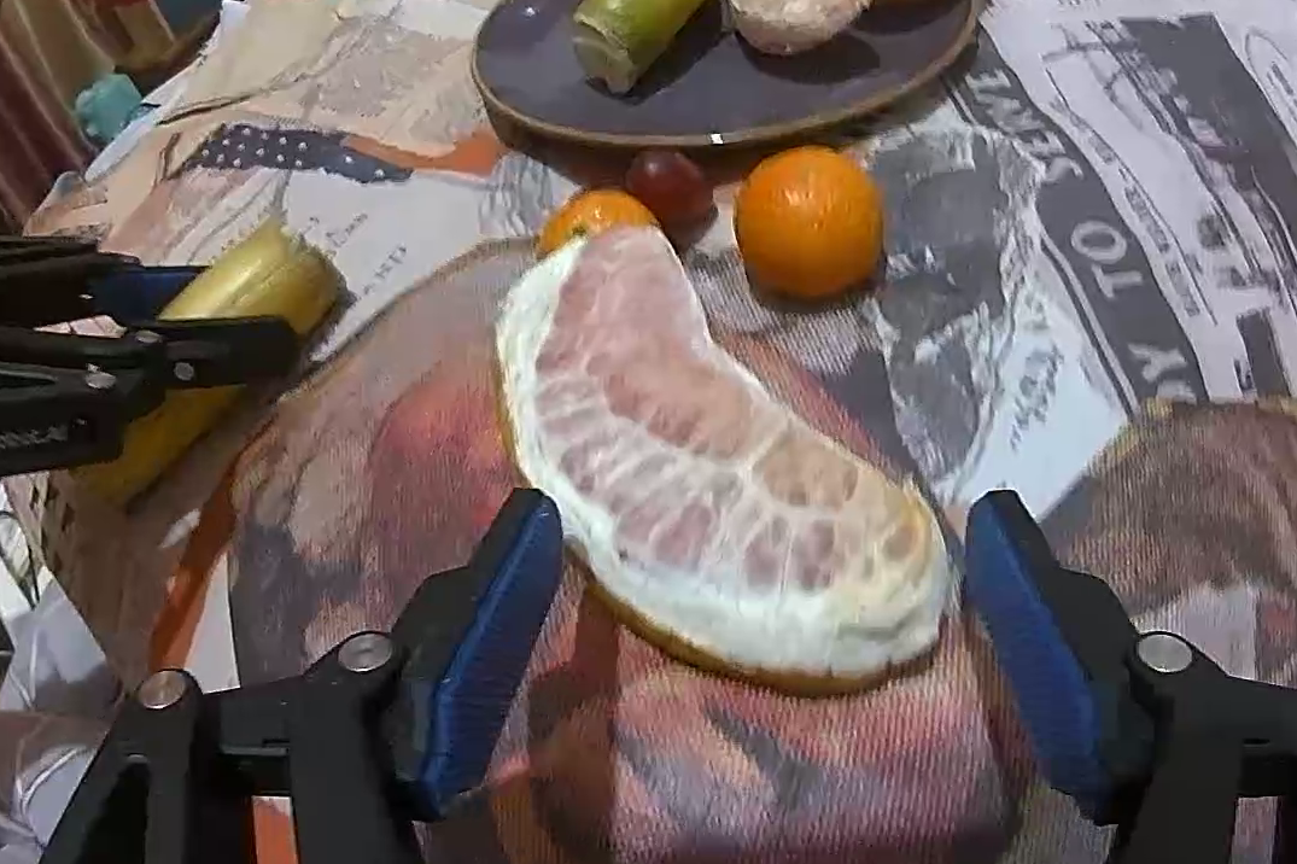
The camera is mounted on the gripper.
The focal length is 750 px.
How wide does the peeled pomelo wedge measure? 0.049 m.
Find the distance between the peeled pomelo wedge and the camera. 0.132 m.
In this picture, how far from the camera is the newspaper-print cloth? 0.195 m.
